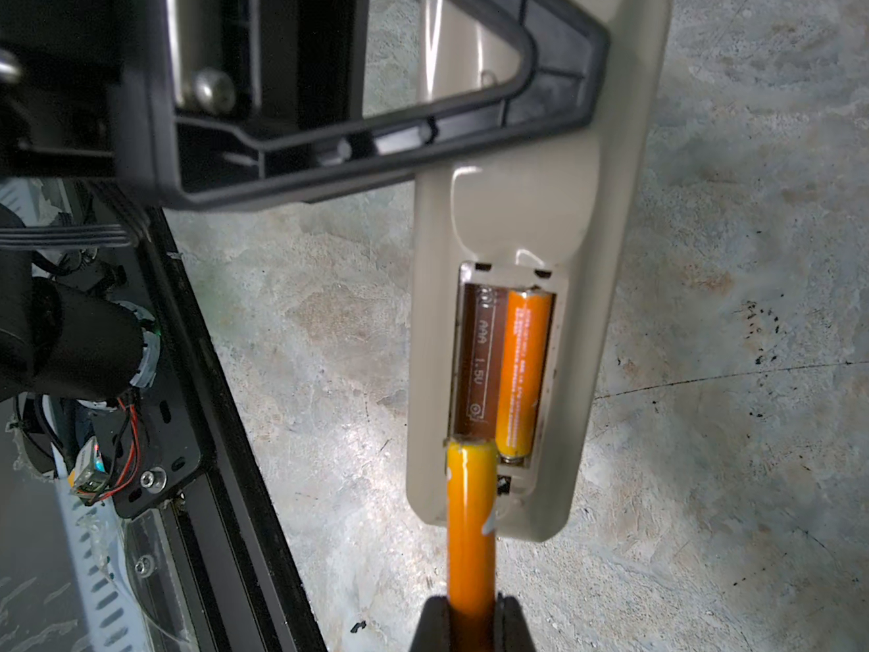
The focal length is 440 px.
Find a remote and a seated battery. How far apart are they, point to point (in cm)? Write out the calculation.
Remote: at (596, 286), depth: about 10.1 cm
Seated battery: at (524, 375), depth: about 10.7 cm
Offset across the image: about 2.5 cm
Depth offset = 10.7 - 10.1 = 0.6 cm
Straight-line distance = sqrt(offset across the image^2 + depth offset^2) = sqrt(2.5^2 + 0.6^2) = 2.6 cm
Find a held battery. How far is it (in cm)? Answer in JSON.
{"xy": [471, 525], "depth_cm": 8.3}
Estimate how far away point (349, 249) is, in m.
0.294
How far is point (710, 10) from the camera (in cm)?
26.9
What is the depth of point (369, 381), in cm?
27.2
